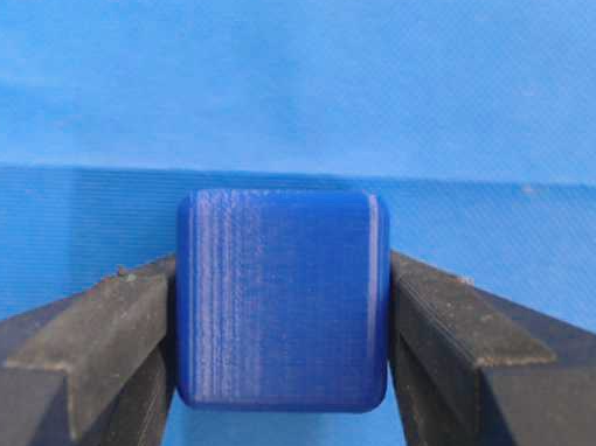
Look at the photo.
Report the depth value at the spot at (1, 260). ~17 centimetres
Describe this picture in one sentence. A dark blue block with rounded corners sits between two dark gripper fingers, with lighter blue fabric-like material behind it.
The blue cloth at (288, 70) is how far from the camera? ~17 centimetres
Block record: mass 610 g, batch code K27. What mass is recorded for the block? The recorded mass of the block is 610 g.
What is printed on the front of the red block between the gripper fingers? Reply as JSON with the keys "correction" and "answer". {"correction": "The block between the fingers is blue, not red.", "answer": "No printing can be seen on its front."}
